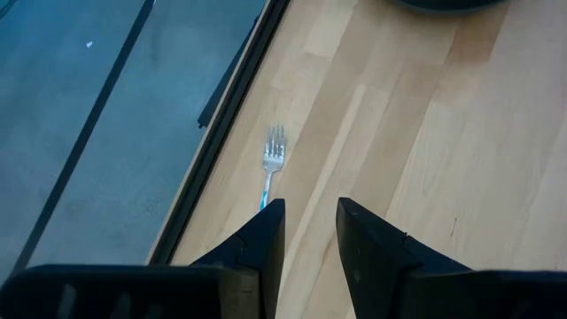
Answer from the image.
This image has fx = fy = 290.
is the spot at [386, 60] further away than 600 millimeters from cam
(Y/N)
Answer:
N
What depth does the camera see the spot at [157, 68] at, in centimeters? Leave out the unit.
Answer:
147.1
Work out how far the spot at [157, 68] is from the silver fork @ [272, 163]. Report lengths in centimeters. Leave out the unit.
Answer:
135.1
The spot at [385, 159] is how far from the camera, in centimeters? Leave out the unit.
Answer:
36.1
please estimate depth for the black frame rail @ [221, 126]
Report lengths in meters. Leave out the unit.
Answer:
0.410
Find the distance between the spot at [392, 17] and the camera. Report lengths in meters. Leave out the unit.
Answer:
0.396
